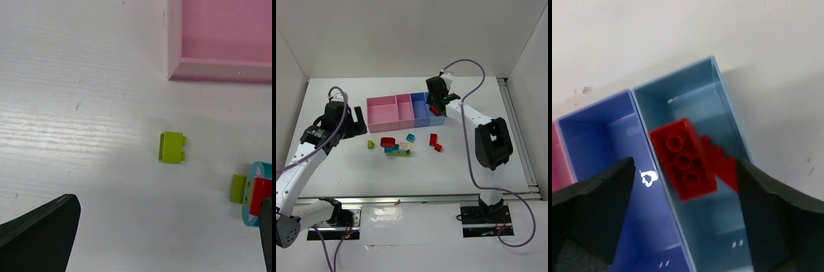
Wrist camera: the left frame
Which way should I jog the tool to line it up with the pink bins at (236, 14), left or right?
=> Right, I think.
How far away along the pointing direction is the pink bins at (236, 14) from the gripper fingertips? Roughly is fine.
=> It's 11in.
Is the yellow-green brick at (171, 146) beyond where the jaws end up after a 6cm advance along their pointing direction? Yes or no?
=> Yes
